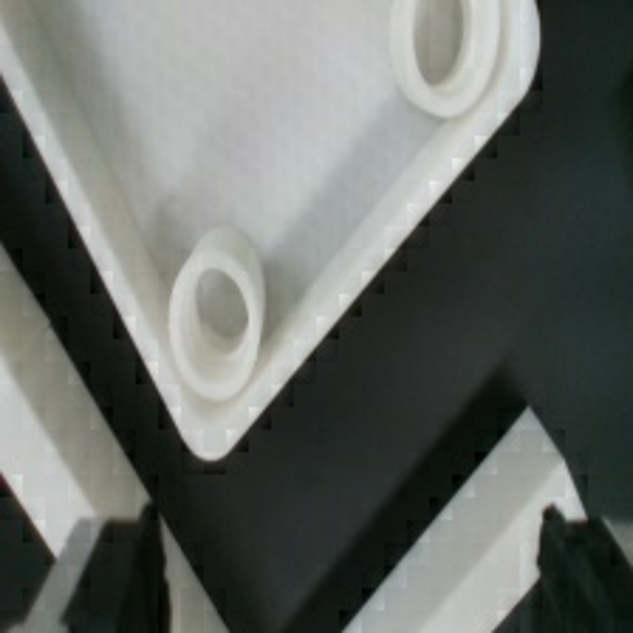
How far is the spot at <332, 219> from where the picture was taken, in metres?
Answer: around 0.187m
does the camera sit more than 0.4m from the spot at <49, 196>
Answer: no
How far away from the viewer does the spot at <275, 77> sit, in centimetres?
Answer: around 17.6cm
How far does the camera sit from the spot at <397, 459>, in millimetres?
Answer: around 207mm
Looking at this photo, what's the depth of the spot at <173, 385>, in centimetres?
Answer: around 16.7cm
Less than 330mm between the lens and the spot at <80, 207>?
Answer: yes
